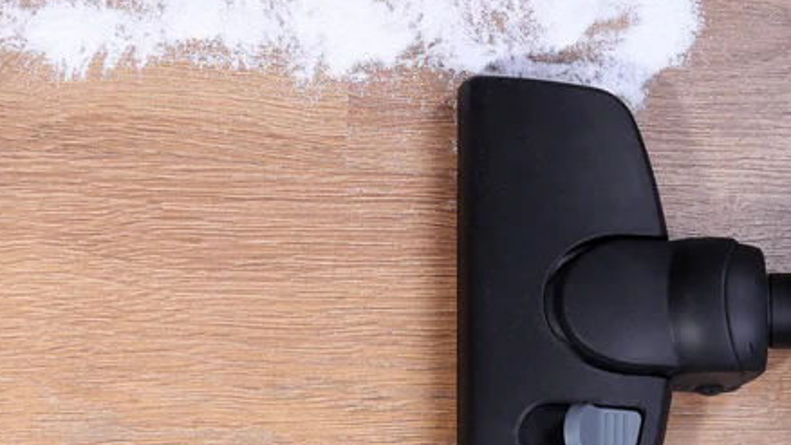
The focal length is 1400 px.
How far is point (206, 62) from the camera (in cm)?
82.5
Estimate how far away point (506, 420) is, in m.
0.79
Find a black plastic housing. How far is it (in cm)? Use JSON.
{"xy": [508, 324], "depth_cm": 78.9}
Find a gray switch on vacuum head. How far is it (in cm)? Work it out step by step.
Pixel: (602, 436)
Endpoints: (564, 431), (636, 442)
Span in the image = sqrt((636 - 564)^2 + (442 - 431)^2) = 73 px
True span ≈ 4.0 cm
Distance from the camera = focal length * true span / span in the image = 1400 * 4.0 / 73 = 76.7 cm
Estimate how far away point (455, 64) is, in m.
0.83
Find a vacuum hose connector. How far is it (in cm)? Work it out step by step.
Pixel: (672, 310)
Endpoints: (548, 295), (790, 322)
Span in the image = sqrt((790 - 548)^2 + (322 - 295)^2) = 244 px
True span ≈ 13.4 cm
Distance from the camera = focal length * true span / span in the image = 1400 * 13.4 / 244 = 76.9 cm
